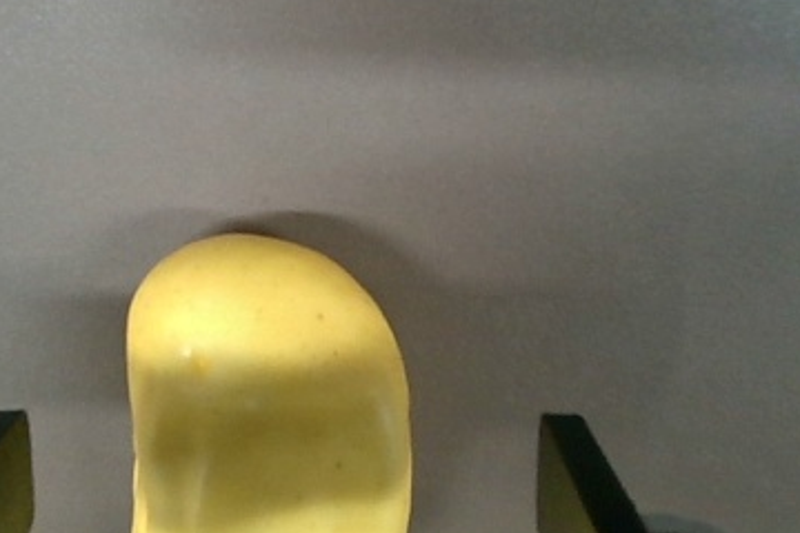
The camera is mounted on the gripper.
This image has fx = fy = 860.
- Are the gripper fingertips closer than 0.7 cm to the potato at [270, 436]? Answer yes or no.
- No.
